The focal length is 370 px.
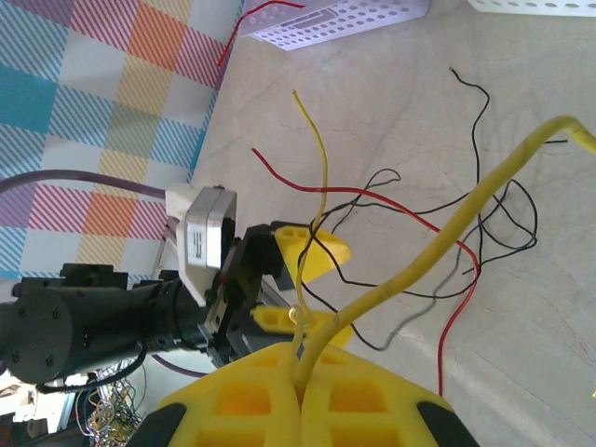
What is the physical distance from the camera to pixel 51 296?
0.219m

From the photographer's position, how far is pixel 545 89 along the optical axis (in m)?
0.290

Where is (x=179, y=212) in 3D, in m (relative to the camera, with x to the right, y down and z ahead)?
(-0.074, -0.008, 0.235)

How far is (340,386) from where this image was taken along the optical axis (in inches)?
2.81

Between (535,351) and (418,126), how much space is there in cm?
22.6

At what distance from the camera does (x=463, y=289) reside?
1.046 feet

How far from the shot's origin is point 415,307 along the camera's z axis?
35.0 cm

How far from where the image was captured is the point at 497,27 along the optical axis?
0.323 m

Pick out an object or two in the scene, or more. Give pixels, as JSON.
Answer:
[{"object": "yellow cable", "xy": [447, 242]}]

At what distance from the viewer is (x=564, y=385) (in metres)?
0.258

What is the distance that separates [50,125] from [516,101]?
671mm

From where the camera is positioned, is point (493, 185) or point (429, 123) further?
point (429, 123)

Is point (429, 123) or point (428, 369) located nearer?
point (428, 369)

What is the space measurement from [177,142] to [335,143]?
0.418 metres

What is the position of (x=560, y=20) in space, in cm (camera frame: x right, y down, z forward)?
(21.1, -16.2, 28.8)

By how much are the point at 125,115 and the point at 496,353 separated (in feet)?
2.227

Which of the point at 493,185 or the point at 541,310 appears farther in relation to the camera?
the point at 541,310

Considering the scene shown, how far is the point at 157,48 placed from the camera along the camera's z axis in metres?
0.660
